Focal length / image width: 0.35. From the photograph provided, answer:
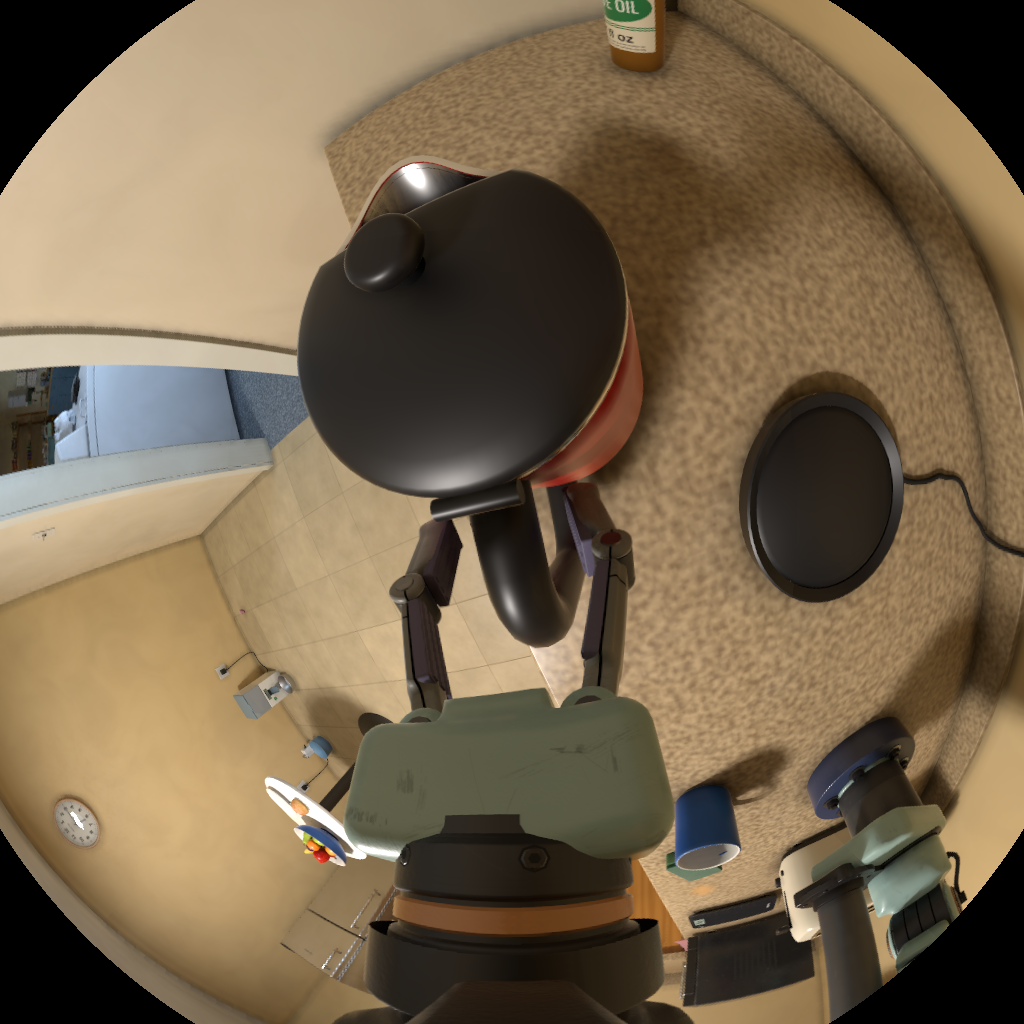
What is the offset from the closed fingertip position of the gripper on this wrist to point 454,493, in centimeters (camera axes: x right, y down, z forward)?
(-1.6, -1.5, -2.3)

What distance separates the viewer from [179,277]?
1.157ft

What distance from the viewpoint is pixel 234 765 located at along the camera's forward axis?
4.746 ft

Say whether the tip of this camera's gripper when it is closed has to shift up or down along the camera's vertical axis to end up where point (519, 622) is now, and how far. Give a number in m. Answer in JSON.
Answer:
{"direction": "down", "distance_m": 0.029}

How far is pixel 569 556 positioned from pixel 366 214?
20.4 cm

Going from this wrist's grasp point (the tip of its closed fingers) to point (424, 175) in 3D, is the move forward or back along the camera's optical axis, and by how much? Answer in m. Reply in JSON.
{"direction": "back", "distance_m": 0.032}

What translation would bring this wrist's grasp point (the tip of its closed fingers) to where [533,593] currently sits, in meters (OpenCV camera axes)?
(0.008, 0.018, -0.011)

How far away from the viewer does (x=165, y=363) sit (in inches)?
19.65

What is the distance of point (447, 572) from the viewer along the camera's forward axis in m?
0.122

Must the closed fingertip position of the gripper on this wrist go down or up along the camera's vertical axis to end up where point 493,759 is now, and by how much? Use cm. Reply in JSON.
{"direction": "down", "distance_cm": 2.9}

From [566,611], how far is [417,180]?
0.619ft

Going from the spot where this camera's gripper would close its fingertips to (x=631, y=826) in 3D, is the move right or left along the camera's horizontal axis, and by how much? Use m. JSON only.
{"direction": "right", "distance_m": 0.016}

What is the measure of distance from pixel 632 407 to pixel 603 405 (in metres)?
0.082

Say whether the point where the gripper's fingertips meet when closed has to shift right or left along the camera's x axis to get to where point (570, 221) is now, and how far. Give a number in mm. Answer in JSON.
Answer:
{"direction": "right", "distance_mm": 17}

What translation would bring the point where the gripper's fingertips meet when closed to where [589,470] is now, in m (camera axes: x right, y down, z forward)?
(0.049, -0.035, 0.093)

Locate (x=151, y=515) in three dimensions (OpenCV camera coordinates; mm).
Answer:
(-1751, 17, 1141)

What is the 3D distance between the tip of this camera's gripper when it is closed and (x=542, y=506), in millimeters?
181

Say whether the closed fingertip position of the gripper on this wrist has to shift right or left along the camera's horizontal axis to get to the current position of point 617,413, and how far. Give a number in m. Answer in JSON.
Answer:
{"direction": "right", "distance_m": 0.042}

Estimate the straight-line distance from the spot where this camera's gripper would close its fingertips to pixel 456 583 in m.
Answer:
1.304

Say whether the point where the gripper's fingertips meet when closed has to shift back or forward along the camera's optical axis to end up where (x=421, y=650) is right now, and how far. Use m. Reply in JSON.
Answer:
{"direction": "back", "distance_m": 0.046}
